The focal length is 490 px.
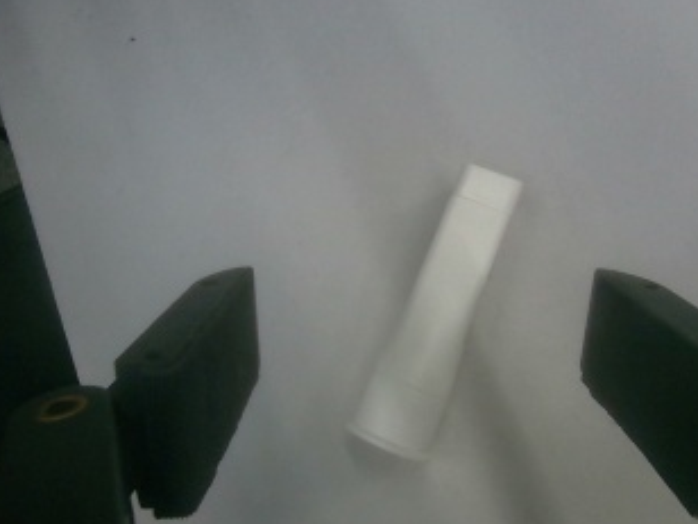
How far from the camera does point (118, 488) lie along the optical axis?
0.175 feet

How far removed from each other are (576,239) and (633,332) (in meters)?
0.09

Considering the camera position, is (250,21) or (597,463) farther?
(250,21)

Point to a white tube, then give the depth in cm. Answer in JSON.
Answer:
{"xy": [440, 320], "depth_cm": 14.4}

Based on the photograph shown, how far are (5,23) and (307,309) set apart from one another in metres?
0.18

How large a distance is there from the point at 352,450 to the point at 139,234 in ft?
0.36

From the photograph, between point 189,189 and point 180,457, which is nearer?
point 180,457

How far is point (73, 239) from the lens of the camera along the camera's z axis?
0.617ft

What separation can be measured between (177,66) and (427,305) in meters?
0.14

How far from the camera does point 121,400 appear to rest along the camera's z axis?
0.222 feet

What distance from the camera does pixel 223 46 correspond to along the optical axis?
0.20m

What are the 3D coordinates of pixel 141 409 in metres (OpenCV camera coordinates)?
(-0.027, 0.020, 0.067)

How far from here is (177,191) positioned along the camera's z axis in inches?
7.35

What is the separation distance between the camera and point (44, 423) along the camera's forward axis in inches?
2.48

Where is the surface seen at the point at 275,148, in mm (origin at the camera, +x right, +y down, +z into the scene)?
(-27, -42, 185)

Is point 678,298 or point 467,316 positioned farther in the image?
point 467,316

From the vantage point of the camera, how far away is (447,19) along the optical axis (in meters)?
0.19

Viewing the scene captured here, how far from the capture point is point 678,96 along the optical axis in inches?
6.71
